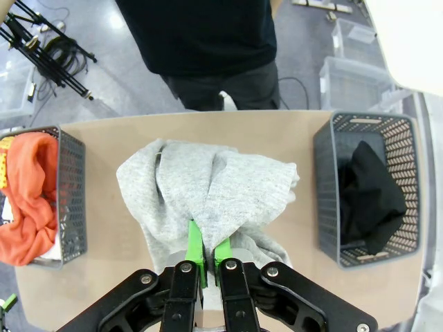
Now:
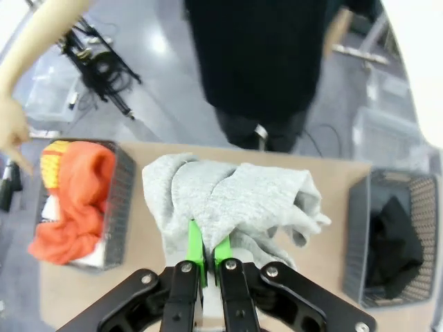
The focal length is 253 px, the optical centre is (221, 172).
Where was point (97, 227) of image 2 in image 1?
[52, 219]
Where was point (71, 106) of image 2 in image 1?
[30, 98]
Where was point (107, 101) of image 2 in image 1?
[64, 86]
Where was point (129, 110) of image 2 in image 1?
[86, 91]
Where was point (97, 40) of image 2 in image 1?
[47, 27]
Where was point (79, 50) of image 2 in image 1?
[28, 40]
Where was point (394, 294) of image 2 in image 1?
[377, 249]
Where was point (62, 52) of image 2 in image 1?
[11, 46]
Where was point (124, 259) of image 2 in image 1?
[87, 246]
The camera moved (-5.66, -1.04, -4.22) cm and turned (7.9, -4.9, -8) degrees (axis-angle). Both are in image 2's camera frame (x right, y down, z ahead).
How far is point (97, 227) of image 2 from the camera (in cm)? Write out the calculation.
In image 1: (52, 219)
Lens distortion: too large to triangulate
Depth by eye ≈ 49.3 cm
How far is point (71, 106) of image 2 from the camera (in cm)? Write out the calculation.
In image 1: (30, 98)
Lens distortion: too large to triangulate
Depth by eye ≈ 165.9 cm
